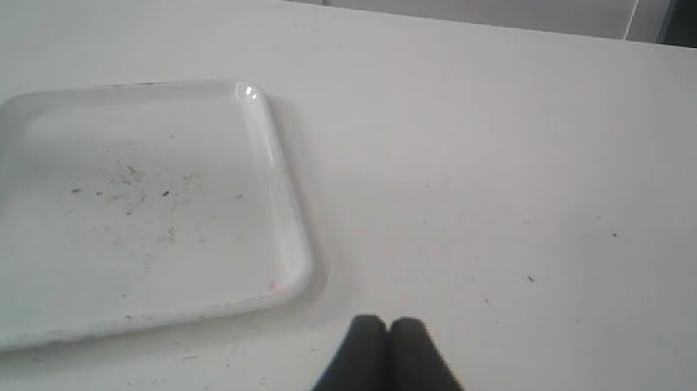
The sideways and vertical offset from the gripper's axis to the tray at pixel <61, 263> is 17.7 centimetres left and 8.4 centimetres down.
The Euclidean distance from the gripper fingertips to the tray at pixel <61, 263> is 29.1 centimetres.
